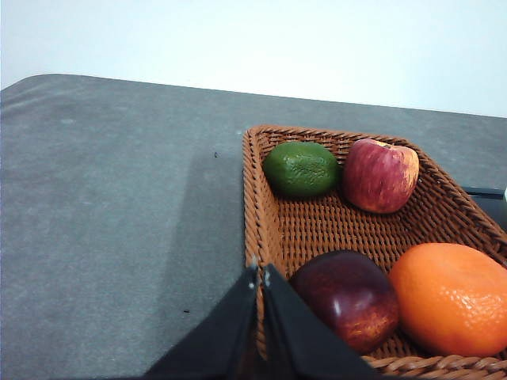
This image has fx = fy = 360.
Q1. If this photo were rotated a quarter turn anticlockwise, which part would the apple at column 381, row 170 end up in, top or bottom?
A1. top

Q2. Would a gripper starting at the left edge of the image have more or less risk of hitting the apple than one at the right edge?
A2. less

